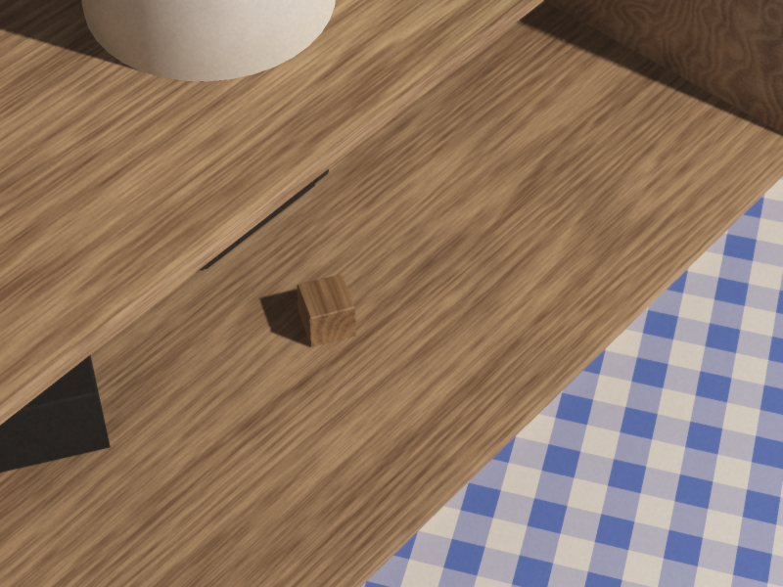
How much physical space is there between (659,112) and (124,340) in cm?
24.8

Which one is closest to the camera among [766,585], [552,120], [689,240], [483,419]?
[766,585]

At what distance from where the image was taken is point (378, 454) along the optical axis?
1.912 ft

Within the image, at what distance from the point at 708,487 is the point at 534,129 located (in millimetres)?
183

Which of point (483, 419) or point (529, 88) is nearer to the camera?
point (483, 419)

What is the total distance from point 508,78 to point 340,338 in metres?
0.161

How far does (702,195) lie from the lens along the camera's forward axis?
66.5 centimetres

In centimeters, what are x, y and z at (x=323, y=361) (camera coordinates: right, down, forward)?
(-2.5, 2.5, 60.9)

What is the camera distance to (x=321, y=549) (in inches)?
21.95

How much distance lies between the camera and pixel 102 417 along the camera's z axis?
0.569 m

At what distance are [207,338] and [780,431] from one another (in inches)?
8.47

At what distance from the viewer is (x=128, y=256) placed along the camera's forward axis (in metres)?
0.364

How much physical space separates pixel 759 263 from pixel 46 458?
0.940 feet

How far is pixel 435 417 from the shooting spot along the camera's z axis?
59.3 cm

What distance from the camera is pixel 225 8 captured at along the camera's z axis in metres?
0.384

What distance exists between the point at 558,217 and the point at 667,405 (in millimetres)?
96

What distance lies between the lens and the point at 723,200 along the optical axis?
2.175ft

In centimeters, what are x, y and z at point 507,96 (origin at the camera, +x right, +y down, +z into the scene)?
(5.0, -8.5, 70.1)

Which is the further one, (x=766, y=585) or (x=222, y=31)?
(x=766, y=585)

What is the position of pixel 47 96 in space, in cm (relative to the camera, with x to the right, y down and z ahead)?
(-8.4, -4.8, 39.7)

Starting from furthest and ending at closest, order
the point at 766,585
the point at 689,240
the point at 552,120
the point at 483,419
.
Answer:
the point at 552,120
the point at 689,240
the point at 483,419
the point at 766,585

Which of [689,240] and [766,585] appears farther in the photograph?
[689,240]

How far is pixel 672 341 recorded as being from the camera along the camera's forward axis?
623 millimetres
